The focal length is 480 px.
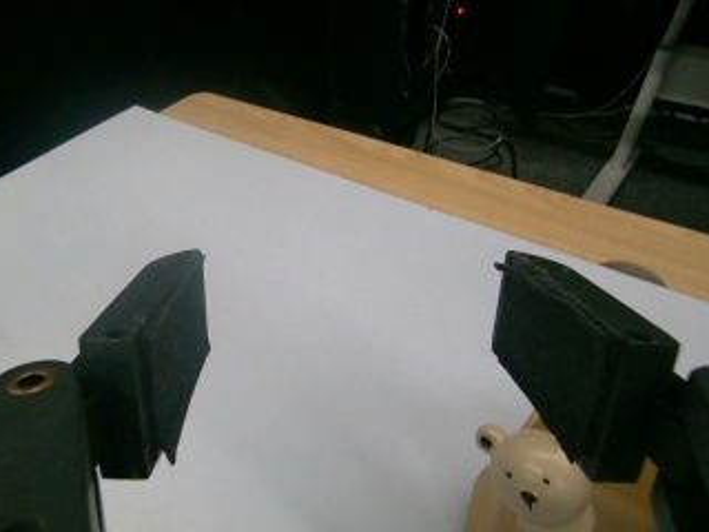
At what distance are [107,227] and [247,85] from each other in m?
1.219

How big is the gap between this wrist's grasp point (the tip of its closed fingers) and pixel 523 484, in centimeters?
8.2

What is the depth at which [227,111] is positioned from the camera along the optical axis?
1.901 feet

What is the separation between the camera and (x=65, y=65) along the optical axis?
88.3 centimetres

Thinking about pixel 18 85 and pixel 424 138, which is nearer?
pixel 18 85

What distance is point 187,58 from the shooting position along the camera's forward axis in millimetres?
1186

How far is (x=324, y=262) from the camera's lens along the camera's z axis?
14.03 inches

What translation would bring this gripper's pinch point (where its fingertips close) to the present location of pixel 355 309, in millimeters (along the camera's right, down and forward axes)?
(2, 22, 212)

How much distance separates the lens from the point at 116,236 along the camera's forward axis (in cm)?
38.6

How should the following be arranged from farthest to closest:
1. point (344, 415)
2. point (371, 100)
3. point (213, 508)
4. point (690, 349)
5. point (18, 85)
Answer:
point (371, 100) → point (18, 85) → point (690, 349) → point (344, 415) → point (213, 508)

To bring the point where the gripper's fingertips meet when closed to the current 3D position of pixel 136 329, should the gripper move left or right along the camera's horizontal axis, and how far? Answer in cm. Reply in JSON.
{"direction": "left", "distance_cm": 2.9}

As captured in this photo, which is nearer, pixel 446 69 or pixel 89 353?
pixel 89 353

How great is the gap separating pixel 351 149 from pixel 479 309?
25.0 cm

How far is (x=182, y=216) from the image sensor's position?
0.403 m

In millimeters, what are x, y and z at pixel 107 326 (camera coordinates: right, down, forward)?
(-35, 9, 65)

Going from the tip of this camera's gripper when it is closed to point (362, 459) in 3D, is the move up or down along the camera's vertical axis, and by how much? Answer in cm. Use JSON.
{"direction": "down", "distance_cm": 9.4}

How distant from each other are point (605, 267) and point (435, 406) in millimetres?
190

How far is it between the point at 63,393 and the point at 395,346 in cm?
25.2

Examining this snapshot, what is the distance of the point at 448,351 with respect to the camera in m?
0.299

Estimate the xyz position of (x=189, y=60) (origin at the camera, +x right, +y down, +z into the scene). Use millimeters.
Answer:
(-422, -525, 1195)

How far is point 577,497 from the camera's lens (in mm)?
143

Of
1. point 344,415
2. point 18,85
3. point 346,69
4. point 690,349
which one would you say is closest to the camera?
point 344,415

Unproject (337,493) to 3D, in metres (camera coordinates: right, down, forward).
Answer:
(-0.008, 0.112, 0.238)

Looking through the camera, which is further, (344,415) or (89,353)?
(344,415)

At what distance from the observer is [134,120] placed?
0.531 metres

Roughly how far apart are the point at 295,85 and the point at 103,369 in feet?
4.924

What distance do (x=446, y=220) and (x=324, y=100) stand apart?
118.0 cm
